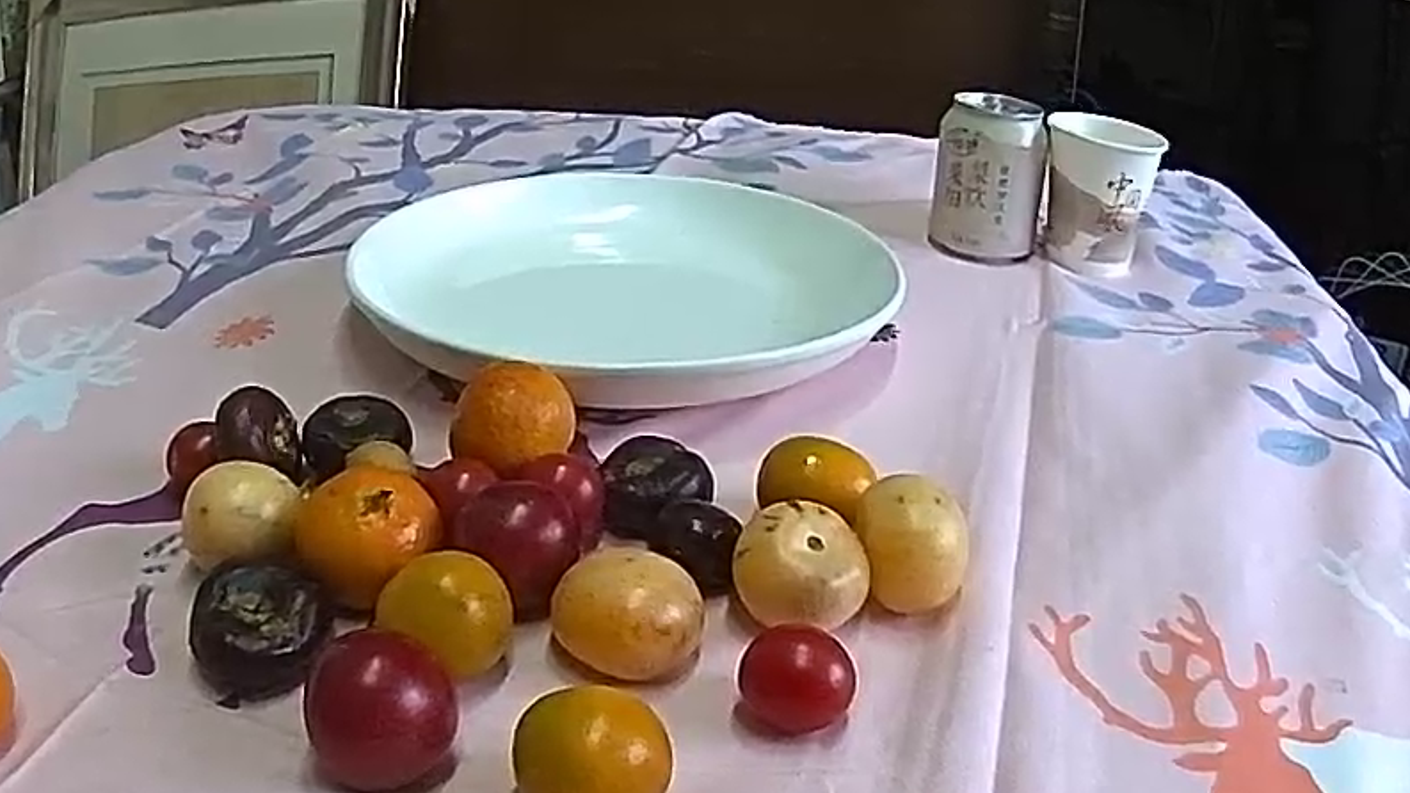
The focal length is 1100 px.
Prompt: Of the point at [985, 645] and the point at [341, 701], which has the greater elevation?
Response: the point at [341, 701]

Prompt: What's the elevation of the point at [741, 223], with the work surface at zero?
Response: 1.0 inches

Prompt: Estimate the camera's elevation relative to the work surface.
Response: 8.1 inches

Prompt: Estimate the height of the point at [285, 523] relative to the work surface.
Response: 0.9 inches

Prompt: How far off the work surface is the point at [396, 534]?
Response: 1.0 inches

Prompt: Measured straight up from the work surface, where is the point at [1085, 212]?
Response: 1.8 inches

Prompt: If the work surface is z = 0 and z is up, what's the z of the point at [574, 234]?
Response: 0.7 inches

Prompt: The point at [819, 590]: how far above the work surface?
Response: 0.7 inches

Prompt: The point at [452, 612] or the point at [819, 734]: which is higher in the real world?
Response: the point at [452, 612]

